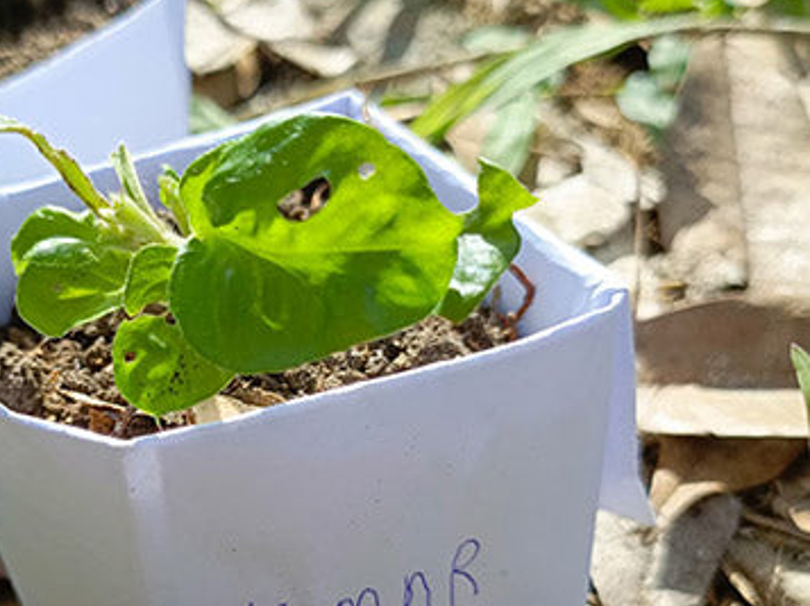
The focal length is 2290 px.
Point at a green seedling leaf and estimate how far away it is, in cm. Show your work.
Position in the image: (314, 257)
Opposite edges: (171, 293), (436, 200)
Span in pixels = √((436 − 171)² + (293 − 200)²) = 281 px
Real span ≈ 3.2 cm
Depth = focal length × real span / span in pixels = 2290 × 3.2 / 281 = 26.1 cm
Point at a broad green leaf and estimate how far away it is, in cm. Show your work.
Position in the image: (538, 66)
Opposite edges: (411, 123), (704, 17)
Span in pixels = √((704 − 411)² + (123 − 17)²) = 312 px
Real span ≈ 5.2 cm
Depth = focal length × real span / span in pixels = 2290 × 5.2 / 312 = 38.2 cm
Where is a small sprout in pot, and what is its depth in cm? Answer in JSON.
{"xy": [239, 248], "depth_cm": 26.1}
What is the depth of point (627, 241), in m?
0.372
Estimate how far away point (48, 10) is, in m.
0.385
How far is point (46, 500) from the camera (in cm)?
27.7
